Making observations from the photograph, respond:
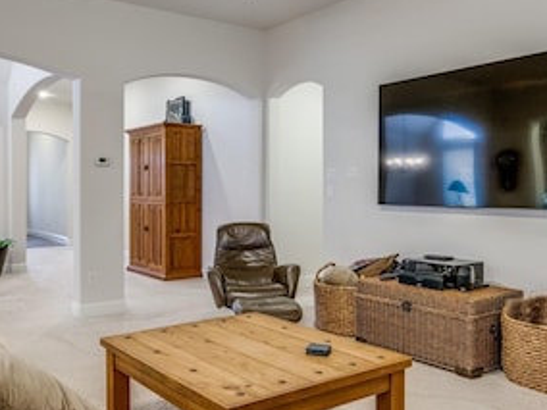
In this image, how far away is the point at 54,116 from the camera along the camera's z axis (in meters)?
11.1

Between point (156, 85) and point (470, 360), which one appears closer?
point (470, 360)

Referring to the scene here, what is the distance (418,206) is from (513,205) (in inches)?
34.3

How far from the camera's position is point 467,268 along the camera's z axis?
403cm

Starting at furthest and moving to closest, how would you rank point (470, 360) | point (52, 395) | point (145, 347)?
1. point (470, 360)
2. point (145, 347)
3. point (52, 395)

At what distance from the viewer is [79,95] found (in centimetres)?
524

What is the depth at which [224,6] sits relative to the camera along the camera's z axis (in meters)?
5.53

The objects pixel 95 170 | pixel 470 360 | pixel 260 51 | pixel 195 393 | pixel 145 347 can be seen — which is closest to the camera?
pixel 195 393

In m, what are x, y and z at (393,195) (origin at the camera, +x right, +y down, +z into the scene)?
(0.98, -0.09, 4.80)

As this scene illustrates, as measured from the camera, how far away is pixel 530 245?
402 centimetres

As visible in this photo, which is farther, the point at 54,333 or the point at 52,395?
the point at 54,333

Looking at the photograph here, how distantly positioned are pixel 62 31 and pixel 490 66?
357cm

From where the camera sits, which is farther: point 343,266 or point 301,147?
point 301,147

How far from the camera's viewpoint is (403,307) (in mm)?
4146

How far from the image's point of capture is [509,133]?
3955mm

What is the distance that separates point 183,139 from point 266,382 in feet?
18.3

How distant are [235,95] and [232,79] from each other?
0.70 meters

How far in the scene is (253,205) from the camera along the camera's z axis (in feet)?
21.8

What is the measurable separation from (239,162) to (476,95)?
3.32 m

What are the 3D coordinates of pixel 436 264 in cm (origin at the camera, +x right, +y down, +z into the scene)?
(113, 41, 414)

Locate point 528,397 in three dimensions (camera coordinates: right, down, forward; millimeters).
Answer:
(1435, 1080, 3384)

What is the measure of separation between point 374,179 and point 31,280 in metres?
4.75

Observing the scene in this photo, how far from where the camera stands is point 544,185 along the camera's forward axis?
12.4ft
